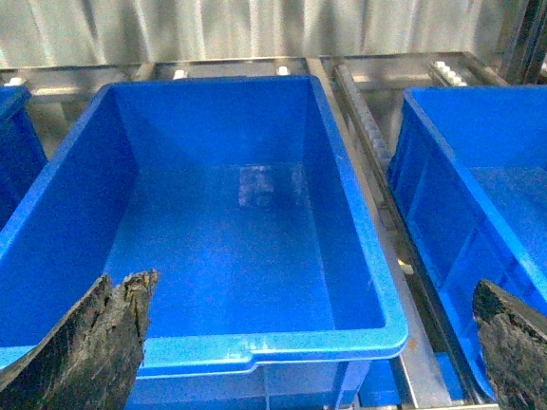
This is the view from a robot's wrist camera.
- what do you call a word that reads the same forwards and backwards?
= a word like that is called a palindrome.
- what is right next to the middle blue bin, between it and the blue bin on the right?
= a metal rail runs between the two blue bins.
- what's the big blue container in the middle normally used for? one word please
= storage
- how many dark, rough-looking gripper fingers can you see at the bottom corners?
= two fingers
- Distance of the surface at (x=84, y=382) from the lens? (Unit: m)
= 0.075
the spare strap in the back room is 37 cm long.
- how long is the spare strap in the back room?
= the spare strap is 37 cm long.
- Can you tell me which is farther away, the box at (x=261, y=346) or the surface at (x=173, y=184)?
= surface at (x=173, y=184)
